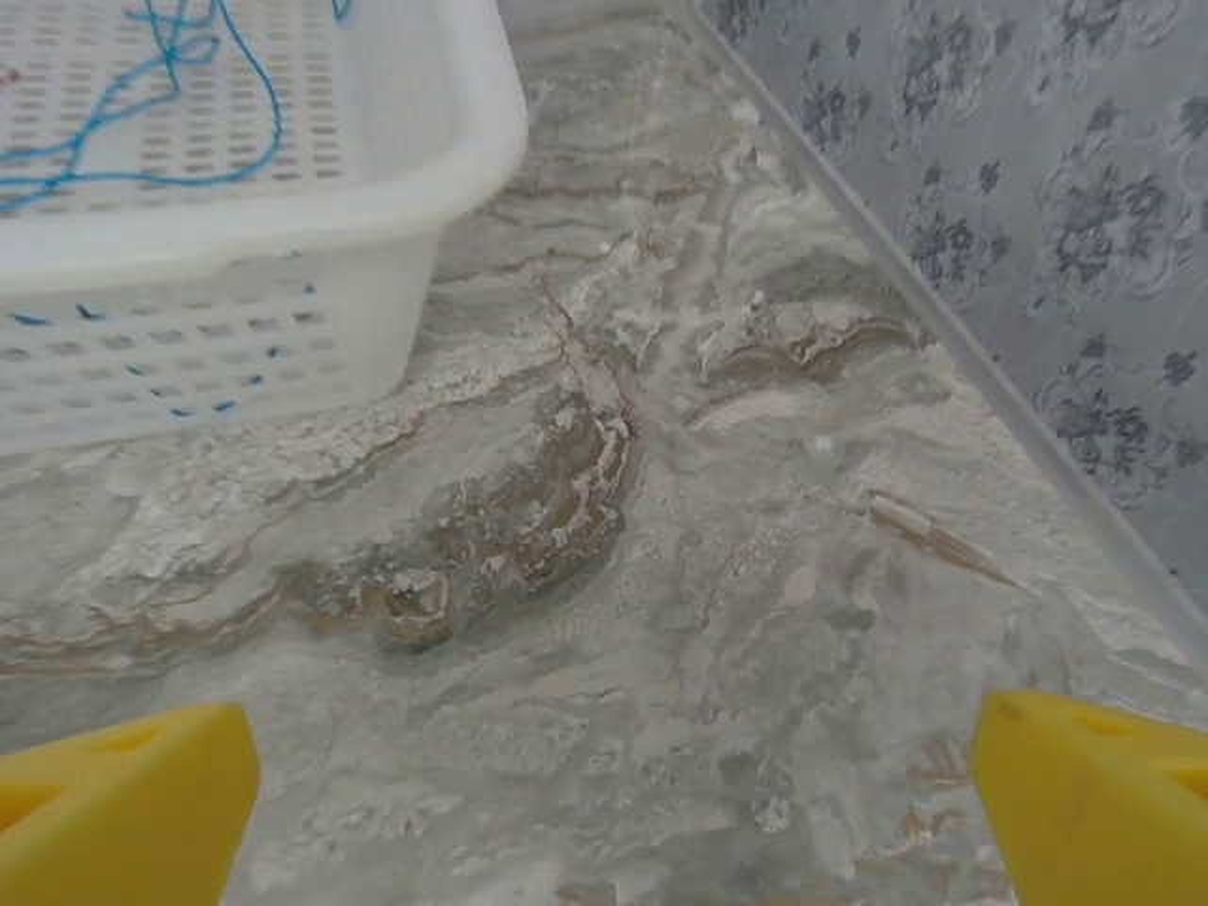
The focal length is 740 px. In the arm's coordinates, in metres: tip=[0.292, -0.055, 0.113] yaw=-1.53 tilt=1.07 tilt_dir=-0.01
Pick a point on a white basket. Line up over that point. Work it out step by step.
White basket: at (161, 310)
Where the gripper would land: (577, 851)
Offset right in the picture ≈ -0.094 m
Offset up in the picture ≈ 0.093 m
Picture right, in the arm's axes = (cos(yaw), sin(yaw)) = (cos(-1.53), sin(-1.53)) = (0.041, -0.999)
Picture up, in the arm's axes = (-sin(yaw), cos(yaw)) = (0.999, 0.041)
Move = offset right × picture right + offset up × picture up = -0.094 × (0.041, -0.999) + 0.093 × (0.999, 0.041) = (0.089, 0.098) m
New position = tip + move = (0.292, -0.055) + (0.089, 0.098) = (0.381, 0.043) m
Distance to move = √(0.089² + 0.098²) = 0.132 m
Already lined up (within 0.02 m)? 0.132 ≥ 0.02, so no
